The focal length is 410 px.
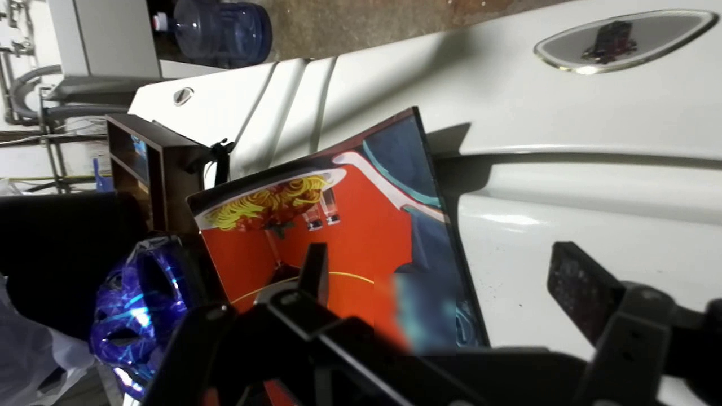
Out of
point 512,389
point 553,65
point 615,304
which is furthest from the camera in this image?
point 553,65

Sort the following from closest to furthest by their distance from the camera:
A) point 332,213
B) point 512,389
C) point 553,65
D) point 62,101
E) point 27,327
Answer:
point 512,389
point 553,65
point 332,213
point 27,327
point 62,101

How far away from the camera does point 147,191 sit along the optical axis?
2.265 ft

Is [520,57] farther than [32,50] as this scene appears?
No

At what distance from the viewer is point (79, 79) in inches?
60.68

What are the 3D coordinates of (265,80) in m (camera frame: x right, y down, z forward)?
(-0.133, -0.171, 0.560)

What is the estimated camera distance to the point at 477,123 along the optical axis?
30.1cm

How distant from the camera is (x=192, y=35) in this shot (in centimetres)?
186.8

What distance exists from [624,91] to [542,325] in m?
0.141

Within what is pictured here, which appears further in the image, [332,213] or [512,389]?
[332,213]

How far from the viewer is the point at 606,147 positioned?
0.701ft

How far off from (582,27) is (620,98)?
0.067 metres

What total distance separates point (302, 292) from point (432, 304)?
0.187m

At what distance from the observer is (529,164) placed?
0.256 m

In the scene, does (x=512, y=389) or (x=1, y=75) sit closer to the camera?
(x=512, y=389)

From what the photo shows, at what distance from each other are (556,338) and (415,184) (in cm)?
12.5

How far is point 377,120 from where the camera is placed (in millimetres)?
391

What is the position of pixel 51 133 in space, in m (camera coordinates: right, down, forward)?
(-1.400, -0.327, 1.851)

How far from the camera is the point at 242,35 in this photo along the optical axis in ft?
6.589

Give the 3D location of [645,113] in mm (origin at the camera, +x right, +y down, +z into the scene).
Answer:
(142, -47, 209)

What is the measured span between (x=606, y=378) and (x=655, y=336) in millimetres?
25

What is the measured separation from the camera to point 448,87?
33.9 centimetres

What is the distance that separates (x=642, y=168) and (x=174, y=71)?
6.706 ft
